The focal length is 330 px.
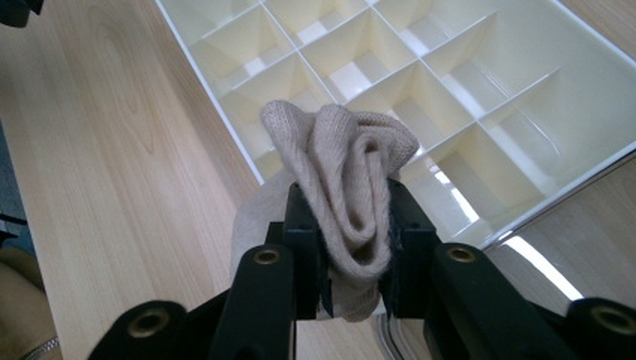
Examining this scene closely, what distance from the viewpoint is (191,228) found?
0.261 metres

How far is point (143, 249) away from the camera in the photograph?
0.262 meters

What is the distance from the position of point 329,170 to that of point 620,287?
0.772 ft

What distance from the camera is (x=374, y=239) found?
81 millimetres

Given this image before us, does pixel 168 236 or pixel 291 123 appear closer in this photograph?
pixel 291 123

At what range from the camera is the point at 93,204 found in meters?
0.281

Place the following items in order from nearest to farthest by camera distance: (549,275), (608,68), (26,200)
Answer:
(608,68), (549,275), (26,200)

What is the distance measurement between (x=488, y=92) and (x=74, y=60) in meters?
0.396

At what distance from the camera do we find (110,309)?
0.826ft

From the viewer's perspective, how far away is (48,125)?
1.032 ft

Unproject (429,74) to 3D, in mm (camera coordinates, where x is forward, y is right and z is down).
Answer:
(218, 75, -71)

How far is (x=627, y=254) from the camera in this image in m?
0.210

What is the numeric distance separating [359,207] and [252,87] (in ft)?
0.607

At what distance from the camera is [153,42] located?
1.066ft

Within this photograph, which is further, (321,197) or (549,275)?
(549,275)

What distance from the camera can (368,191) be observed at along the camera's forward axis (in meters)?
0.084

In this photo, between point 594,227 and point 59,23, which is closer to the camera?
point 594,227

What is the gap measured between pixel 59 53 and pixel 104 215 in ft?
0.644

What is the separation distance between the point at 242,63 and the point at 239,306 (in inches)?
10.85

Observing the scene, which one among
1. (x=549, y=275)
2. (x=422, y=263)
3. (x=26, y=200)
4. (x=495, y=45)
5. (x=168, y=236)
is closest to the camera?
(x=422, y=263)

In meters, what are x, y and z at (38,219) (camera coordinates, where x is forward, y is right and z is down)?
(0.285, -0.246, 0.035)

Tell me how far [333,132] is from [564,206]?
0.219 metres

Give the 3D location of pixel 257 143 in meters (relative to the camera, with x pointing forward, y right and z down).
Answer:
(0.269, -0.050, -0.030)
